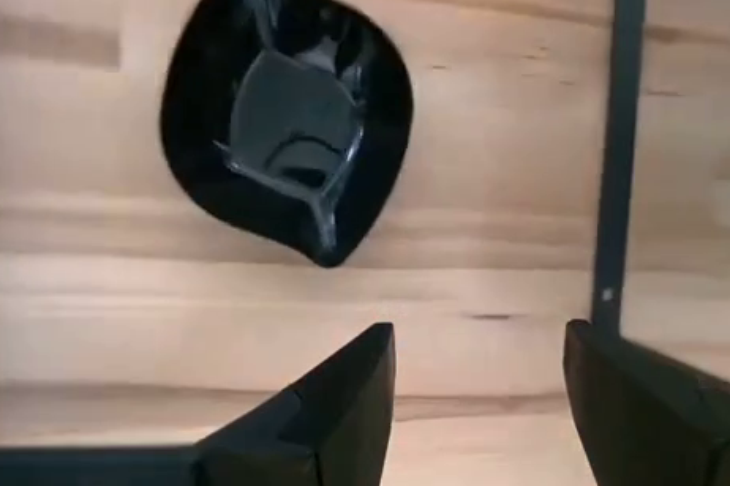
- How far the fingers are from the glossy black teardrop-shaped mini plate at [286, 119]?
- 0.112 m from the fingertips.
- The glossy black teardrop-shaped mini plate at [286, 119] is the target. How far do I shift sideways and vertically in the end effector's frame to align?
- Move the gripper 0.062 m to the left and 0.041 m up.
